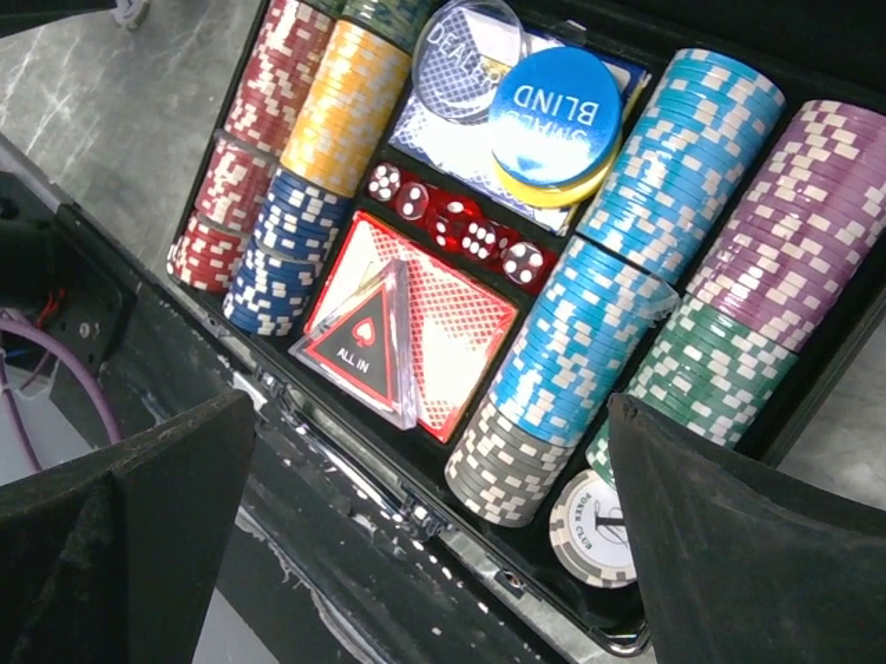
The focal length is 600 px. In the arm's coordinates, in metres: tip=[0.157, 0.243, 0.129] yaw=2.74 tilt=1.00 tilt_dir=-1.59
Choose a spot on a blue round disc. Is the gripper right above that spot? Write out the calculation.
Blue round disc: at (555, 111)
Where the gripper would land: (538, 387)
Error right in the image ≈ 0.005 m
Error up in the image ≈ 0.099 m
Image right, in the arm's axes = (cos(yaw), sin(yaw)) = (cos(2.74), sin(2.74)) = (-0.920, 0.391)
Image up, in the arm's axes = (-sin(yaw), cos(yaw)) = (-0.391, -0.920)
Move = error right × image right + error up × image up = 0.005 × (-0.920, 0.391) + 0.099 × (-0.391, -0.920) = (-0.043, -0.089) m
Target = tip + move = (0.157, 0.243) + (-0.043, -0.089) = (0.114, 0.154) m
Length of the move = √((-0.043)² + (-0.089)²) = 0.099 m
Lined up (within 0.02 m)? 0.099 ≥ 0.02, so no
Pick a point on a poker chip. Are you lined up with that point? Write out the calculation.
Poker chip: at (589, 531)
Where the gripper would land: (538, 387)
Error right in the image ≈ 0.013 m
Error up in the image ≈ -0.052 m
Image right, in the arm's axes = (cos(yaw), sin(yaw)) = (cos(2.74), sin(2.74)) = (-0.920, 0.391)
Image up, in the arm's axes = (-sin(yaw), cos(yaw)) = (-0.391, -0.920)
Move = error right × image right + error up × image up = 0.013 × (-0.920, 0.391) + (-0.052) × (-0.391, -0.920) = (0.008, 0.053) m
Target = tip + move = (0.157, 0.243) + (0.008, 0.053) = (0.165, 0.296) m
Length of the move = √(0.008² + 0.053²) = 0.054 m
Lined up (within 0.02 m)? 0.054 ≥ 0.02, so no
